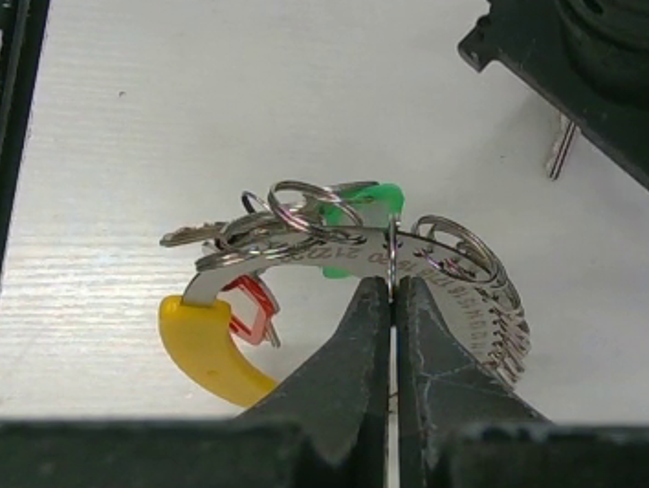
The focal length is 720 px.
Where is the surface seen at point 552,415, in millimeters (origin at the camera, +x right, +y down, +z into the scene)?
(87, 65, 266)

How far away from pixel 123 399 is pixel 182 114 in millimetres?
112

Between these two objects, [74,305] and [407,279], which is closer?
[407,279]

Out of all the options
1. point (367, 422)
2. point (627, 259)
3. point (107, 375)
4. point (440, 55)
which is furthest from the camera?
point (440, 55)

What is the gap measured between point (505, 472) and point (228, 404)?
0.234m

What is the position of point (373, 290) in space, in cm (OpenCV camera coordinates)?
(0.9, 0.9, 13.3)

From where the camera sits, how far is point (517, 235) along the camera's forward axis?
289 mm

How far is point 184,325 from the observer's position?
0.594 feet

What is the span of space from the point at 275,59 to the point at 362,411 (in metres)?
0.247

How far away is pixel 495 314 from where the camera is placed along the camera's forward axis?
173mm

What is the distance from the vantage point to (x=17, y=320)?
26.4 centimetres

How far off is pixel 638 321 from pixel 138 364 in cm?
19.4

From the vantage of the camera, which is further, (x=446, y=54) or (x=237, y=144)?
(x=446, y=54)

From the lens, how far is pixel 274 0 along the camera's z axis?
0.316 m

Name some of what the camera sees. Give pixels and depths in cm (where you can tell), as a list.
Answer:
- green tag (363, 204)
- long yellow tag (213, 345): 19.1 cm
- keyring (479, 299)

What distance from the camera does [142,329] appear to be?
266 millimetres

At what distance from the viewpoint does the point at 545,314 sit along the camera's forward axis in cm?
27.9

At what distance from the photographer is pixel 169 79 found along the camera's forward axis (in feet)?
0.982
